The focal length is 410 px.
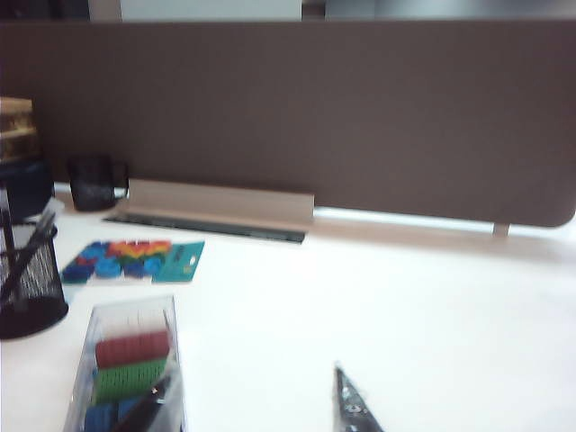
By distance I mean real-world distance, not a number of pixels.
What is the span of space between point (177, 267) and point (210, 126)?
0.30 m

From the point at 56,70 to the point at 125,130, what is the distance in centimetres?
17.2

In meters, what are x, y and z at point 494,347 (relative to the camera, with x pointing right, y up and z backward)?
(0.201, -0.133, -0.411)

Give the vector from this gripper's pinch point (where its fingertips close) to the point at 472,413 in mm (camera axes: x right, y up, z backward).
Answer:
(153, -123, -236)

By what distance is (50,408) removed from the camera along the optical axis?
329 millimetres

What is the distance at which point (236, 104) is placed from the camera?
0.73m

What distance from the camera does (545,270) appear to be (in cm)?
57.6

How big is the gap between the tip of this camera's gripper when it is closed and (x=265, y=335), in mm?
341

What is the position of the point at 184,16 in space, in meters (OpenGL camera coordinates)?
(-0.553, 1.003, -2.083)

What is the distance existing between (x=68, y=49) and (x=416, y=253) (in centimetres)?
72.3

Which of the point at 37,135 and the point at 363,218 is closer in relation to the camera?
the point at 363,218

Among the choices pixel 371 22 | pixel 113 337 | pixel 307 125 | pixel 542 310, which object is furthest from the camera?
pixel 307 125

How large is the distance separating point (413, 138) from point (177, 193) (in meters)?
0.44

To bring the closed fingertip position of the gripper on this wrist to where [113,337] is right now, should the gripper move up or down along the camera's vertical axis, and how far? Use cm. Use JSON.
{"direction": "down", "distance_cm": 7.2}

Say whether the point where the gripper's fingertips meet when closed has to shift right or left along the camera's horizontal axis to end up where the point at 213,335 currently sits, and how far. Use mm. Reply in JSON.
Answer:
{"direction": "left", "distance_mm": 73}

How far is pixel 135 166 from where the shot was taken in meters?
0.82

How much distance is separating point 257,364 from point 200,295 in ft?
0.48

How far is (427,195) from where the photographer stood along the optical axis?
0.70m

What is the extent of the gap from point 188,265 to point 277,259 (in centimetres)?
12.5

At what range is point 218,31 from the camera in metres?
0.69

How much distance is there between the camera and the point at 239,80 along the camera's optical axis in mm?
710

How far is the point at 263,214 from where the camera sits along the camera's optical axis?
0.74 m

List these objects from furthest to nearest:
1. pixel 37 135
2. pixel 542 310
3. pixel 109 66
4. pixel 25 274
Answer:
pixel 37 135, pixel 109 66, pixel 542 310, pixel 25 274

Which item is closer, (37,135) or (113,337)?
(113,337)

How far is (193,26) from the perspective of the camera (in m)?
0.70

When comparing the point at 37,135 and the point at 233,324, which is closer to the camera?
the point at 233,324

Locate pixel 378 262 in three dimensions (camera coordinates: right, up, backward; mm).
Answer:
(123, -69, -593)
